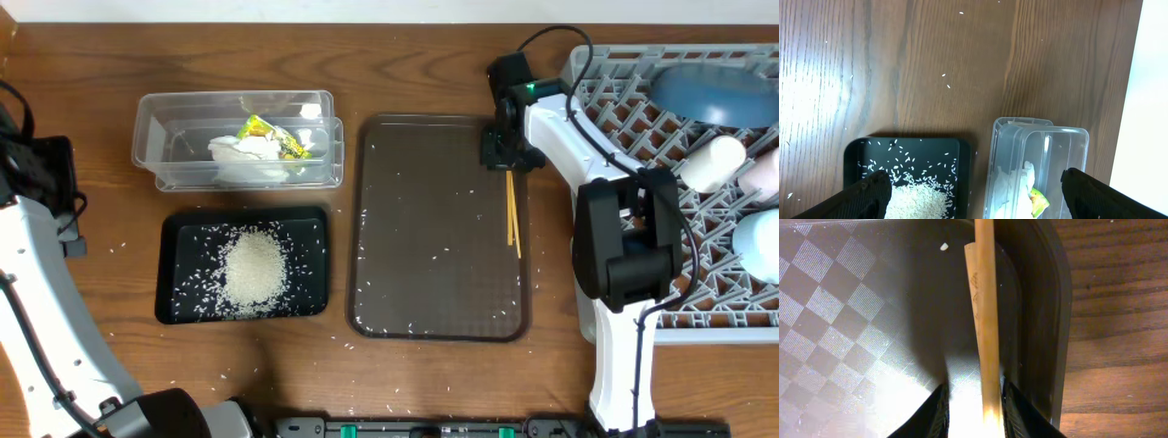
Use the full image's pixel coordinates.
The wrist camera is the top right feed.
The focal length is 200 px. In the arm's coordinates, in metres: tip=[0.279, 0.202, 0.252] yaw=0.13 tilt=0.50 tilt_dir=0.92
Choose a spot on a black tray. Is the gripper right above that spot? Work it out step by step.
Black tray: at (859, 151)
Going straight down, the gripper lands at: (919, 113)
Error right in the picture ≈ -0.096 m
Error up in the picture ≈ -0.058 m
Picture right, in the arm's axes = (cos(yaw), sin(yaw)) = (cos(0.13), sin(0.13)) = (0.992, 0.130)
Picture up, in the arm's axes = (-sin(yaw), cos(yaw)) = (-0.130, 0.992)
Move = error right × picture right + error up × picture up = -0.096 × (0.992, 0.130) + (-0.058) × (-0.130, 0.992) = (-0.088, -0.070) m
Goal = tip + move = (0.279, 0.202) + (-0.088, -0.070) = (0.191, 0.132) m
Distance to move = √((-0.088)² + (-0.070)²) = 0.112 m
Lined up (within 0.02 m)? 0.112 ≥ 0.02, so no
